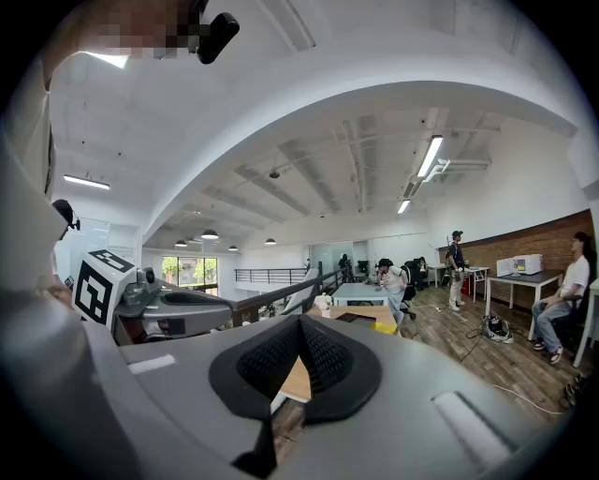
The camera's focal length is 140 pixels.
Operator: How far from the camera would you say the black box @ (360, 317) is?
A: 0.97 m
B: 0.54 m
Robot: A
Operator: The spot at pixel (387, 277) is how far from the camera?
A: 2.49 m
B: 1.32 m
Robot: A
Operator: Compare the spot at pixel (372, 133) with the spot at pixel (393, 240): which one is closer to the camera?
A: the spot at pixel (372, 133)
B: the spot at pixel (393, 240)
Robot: A
